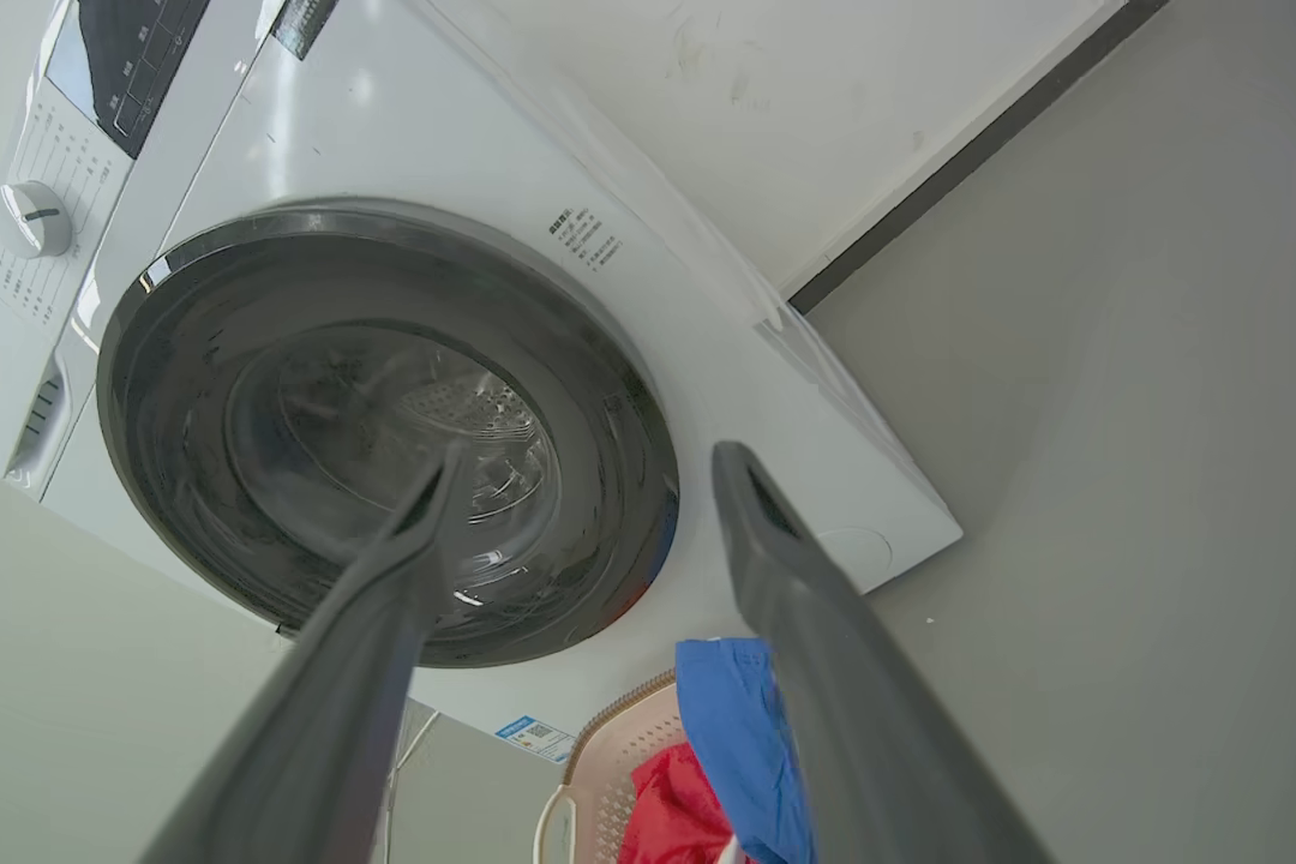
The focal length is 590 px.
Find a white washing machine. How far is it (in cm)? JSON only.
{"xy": [340, 259], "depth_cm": 38.3}
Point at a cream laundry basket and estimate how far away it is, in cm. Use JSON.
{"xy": [639, 727], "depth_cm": 63.5}
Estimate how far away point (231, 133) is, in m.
0.388
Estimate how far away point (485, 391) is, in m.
0.543
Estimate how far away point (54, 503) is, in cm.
58.3
